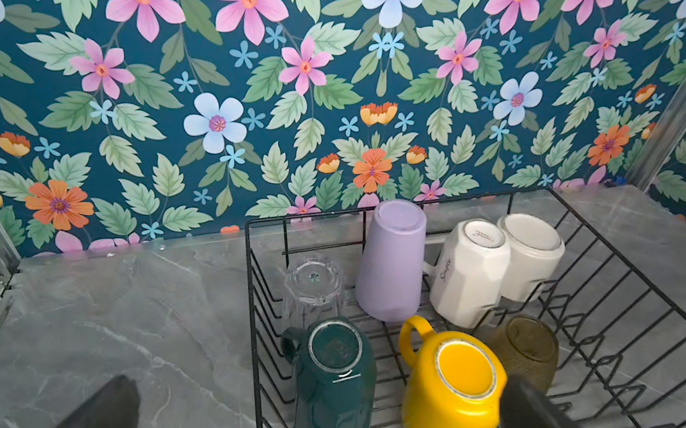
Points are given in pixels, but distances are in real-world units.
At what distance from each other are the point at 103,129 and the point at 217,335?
0.983ft

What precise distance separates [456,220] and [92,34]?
0.613 meters

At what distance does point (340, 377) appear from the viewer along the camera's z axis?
0.308 m

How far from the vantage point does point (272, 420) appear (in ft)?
1.343

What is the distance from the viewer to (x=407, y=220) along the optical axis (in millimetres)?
426

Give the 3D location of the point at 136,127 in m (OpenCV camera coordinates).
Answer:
(-0.286, -0.112, 0.485)

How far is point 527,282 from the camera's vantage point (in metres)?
0.506

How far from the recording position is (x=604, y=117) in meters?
0.708

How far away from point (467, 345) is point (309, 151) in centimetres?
35.2

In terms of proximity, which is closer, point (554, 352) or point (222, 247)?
point (554, 352)

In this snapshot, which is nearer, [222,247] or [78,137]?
[78,137]

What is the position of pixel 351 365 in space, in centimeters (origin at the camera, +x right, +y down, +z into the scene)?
(0.5, 11.6, 31.2)

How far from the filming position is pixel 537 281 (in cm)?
50.4

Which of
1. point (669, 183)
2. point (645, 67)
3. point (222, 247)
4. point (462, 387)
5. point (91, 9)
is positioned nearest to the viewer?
point (462, 387)

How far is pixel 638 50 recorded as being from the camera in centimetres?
63.6

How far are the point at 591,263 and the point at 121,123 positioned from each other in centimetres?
74.8

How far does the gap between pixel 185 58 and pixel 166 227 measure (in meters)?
0.262

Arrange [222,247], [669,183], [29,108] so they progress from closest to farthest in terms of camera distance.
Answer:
[29,108] → [222,247] → [669,183]

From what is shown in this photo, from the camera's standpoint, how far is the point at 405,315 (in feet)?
1.583

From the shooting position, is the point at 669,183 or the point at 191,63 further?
the point at 669,183

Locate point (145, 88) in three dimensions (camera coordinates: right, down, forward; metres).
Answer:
(-0.260, -0.154, 0.459)

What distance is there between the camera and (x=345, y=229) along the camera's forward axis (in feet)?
2.111

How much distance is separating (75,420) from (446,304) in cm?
44.2
